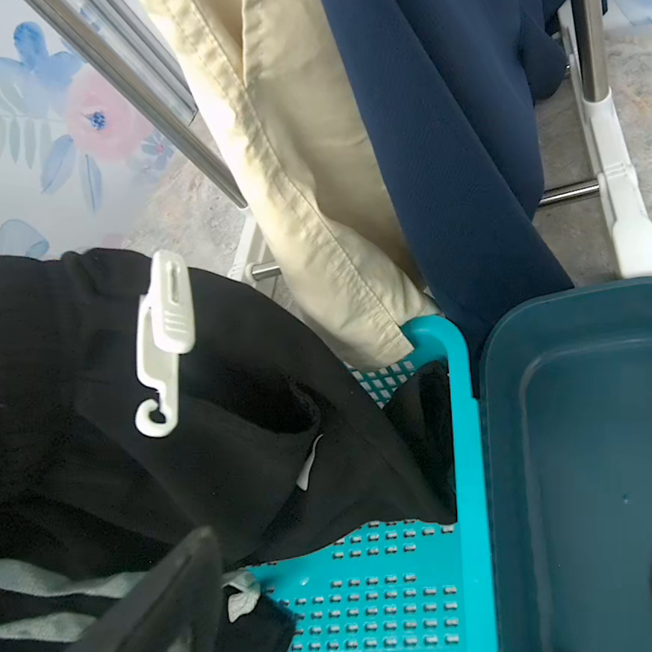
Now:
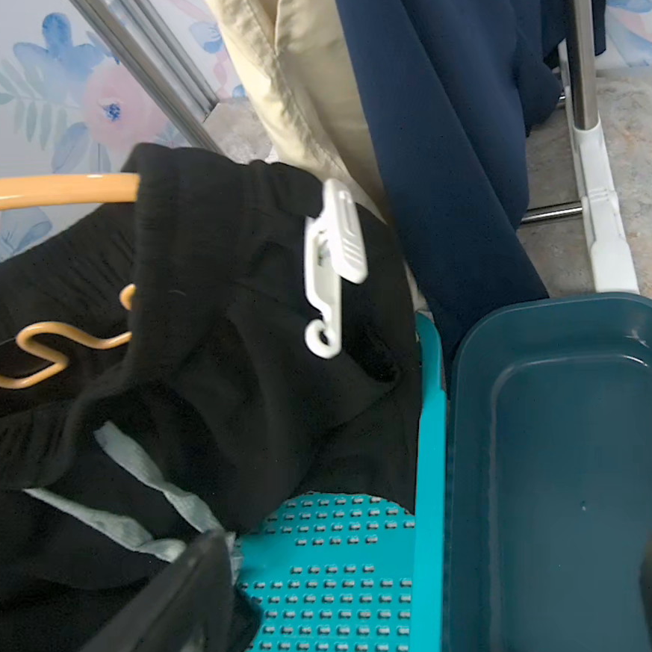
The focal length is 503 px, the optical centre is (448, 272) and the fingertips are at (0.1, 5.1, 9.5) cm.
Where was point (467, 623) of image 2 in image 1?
[517, 628]
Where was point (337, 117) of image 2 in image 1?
[318, 137]
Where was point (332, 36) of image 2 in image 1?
[305, 58]
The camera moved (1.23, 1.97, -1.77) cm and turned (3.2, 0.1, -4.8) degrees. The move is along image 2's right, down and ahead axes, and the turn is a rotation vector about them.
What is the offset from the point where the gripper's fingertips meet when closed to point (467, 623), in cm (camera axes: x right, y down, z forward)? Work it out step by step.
In image 1: (517, 628)
Lens distortion: small
Corrected for the turn = (517, 628) rotated by (-3.2, -0.1, 4.8) degrees = (487, 677)
Disparity in y = 677 − 623 = 54 px
Pixels from centre = 677 − 272 = 405 px
Depth = (focal length × move down − pixels from centre × move ahead) ÷ disparity = (503 × 1.97 − 405 × (-1.77)) ÷ 54 = (990.91 − (-716.85)) ÷ 54 = 1707.76 ÷ 54 = 31.6 cm
Right of the camera ≈ 1.3 cm
Down from the camera ≈ 20.6 cm
From the fingertips = (right, down, depth) − fingertips = (1.3, 20.6, 31.6) − (0.1, 5.1, 9.5) = (1.2, 15.5, 22.1) cm
Would the fingertips close on that exact spot? no
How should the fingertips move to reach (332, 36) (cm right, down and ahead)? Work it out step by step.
In image 1: (305, 58)
Lens distortion: small, but non-square pixels can throw off triangulation
Depth by eye ≈ 23.5 cm
Right of the camera ≈ -5.4 cm
Down from the camera ≈ -10.3 cm
From the fingertips = (right, down, depth) − fingertips = (-5.4, -10.3, 23.5) − (0.1, 5.1, 9.5) = (-5.5, -15.4, 14.0) cm
Would the fingertips close on that exact spot? no
